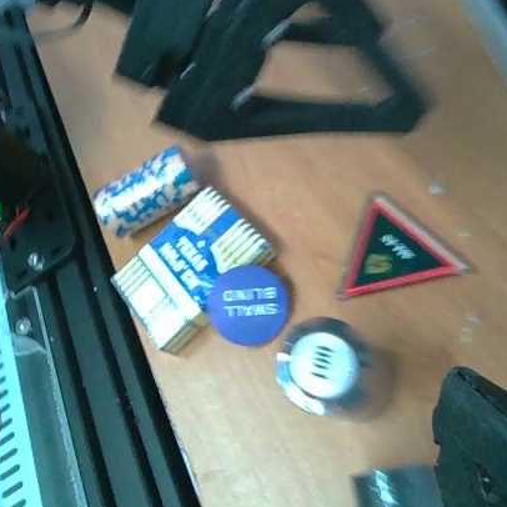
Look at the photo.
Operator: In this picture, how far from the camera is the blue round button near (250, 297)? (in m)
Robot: 0.283 metres
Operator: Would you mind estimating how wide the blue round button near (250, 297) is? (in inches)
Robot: 1.8 inches
